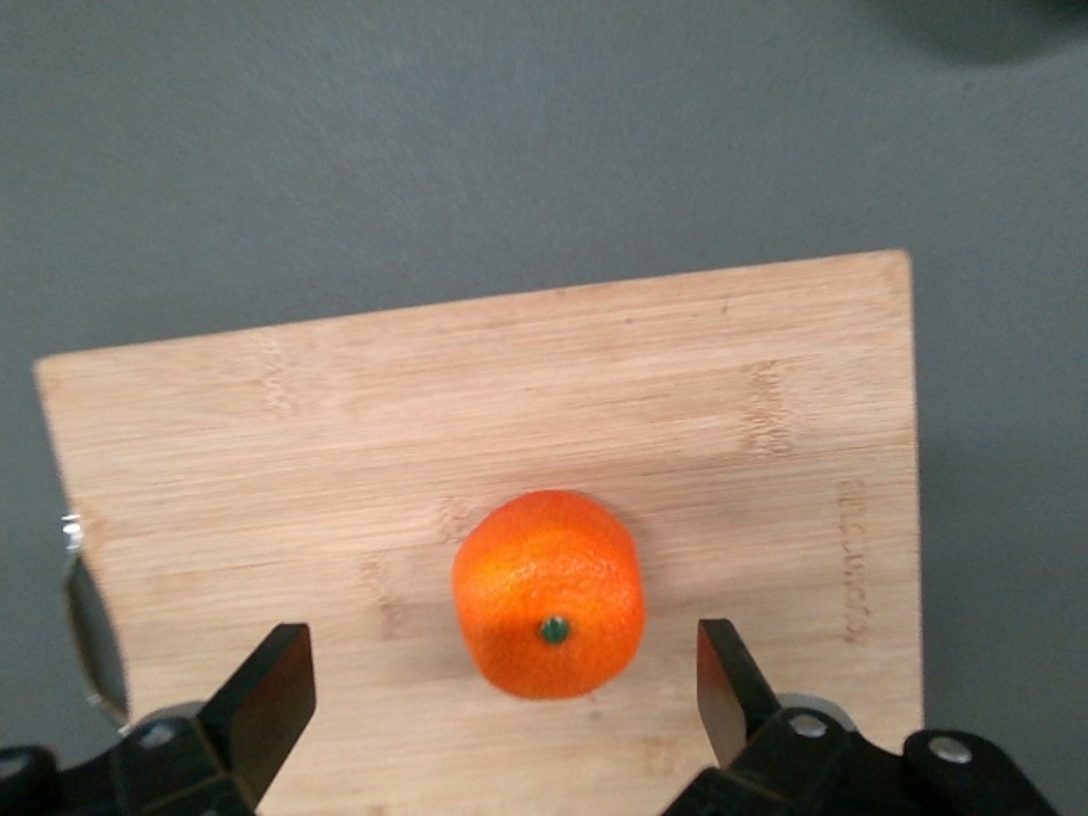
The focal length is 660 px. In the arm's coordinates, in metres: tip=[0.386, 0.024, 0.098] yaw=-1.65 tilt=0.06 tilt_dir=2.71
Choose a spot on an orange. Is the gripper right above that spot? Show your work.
Orange: pixel (549, 604)
Spot straight below the gripper: (518, 595)
Gap right in the picture ≈ 0.010 m
Gap up in the picture ≈ -0.003 m
Picture right, in the arm's axes = (cos(yaw), sin(yaw)) = (cos(-1.65), sin(-1.65)) = (-0.079, -0.997)
Picture up, in the arm's axes = (-sin(yaw), cos(yaw)) = (0.997, -0.079)
Move = gap right × picture right + gap up × picture up = 0.010 × (-0.079, -0.997) + (-0.003) × (0.997, -0.079) = (-0.004, -0.010) m
New position = tip + move = (0.386, 0.024) + (-0.004, -0.010) = (0.382, 0.014) m
Distance to move = √((-0.004)² + (-0.010)²) = 0.011 m
Lined up (within 0.02 m)? 0.011 < 0.02, so yes
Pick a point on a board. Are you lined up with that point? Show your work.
Board: pixel (296, 471)
Spot straight below the gripper: (518, 595)
Gap right in the picture ≈ -0.088 m
Gap up in the picture ≈ 0.028 m
Picture right, in the arm's axes = (cos(yaw), sin(yaw)) = (cos(-1.65), sin(-1.65)) = (-0.079, -0.997)
Picture up, in the arm's axes = (-sin(yaw), cos(yaw)) = (0.997, -0.079)
Move = gap right × picture right + gap up × picture up = -0.088 × (-0.079, -0.997) + 0.028 × (0.997, -0.079) = (0.035, 0.086) m
New position = tip + move = (0.386, 0.024) + (0.035, 0.086) = (0.421, 0.110) m
Distance to move = √(0.035² + 0.086²) = 0.093 m
Lined up (within 0.02 m)? 0.093 ≥ 0.02, so no
